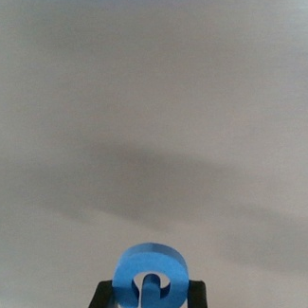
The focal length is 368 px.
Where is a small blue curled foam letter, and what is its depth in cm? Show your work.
Pixel: (149, 281)
Opposite edges: (114, 272), (189, 286)
Apparent span = sqrt((189 - 114)^2 + (286 - 272)^2) = 76 px
Real span: about 3.0 cm
Distance = focal length * real span / apparent span = 368 * 3.0 / 76 = 14.5 cm
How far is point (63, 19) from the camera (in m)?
0.182
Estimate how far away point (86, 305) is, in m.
0.258
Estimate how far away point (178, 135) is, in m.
0.198
